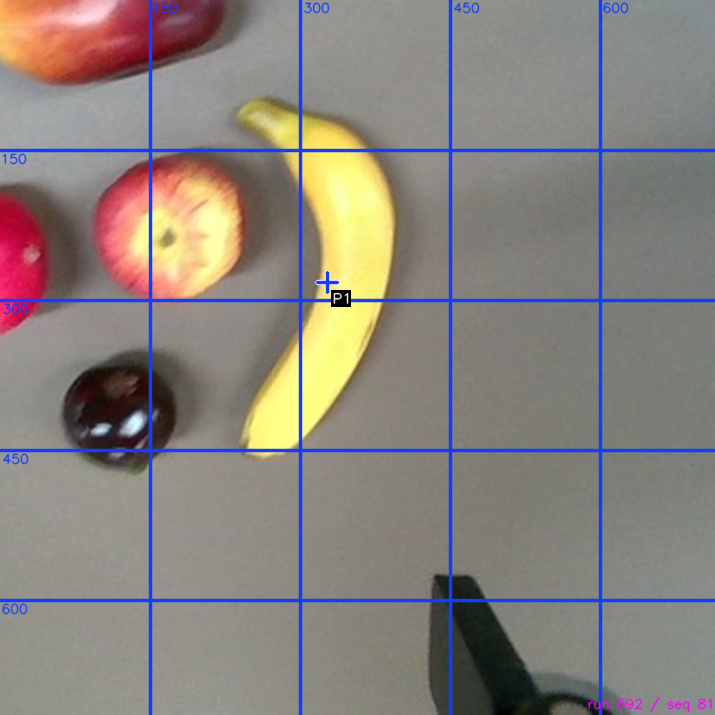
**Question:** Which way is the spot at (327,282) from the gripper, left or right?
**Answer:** right

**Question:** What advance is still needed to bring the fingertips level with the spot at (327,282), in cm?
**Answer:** 26.2cm

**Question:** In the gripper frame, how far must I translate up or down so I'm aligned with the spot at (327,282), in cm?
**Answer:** up: 4.9cm

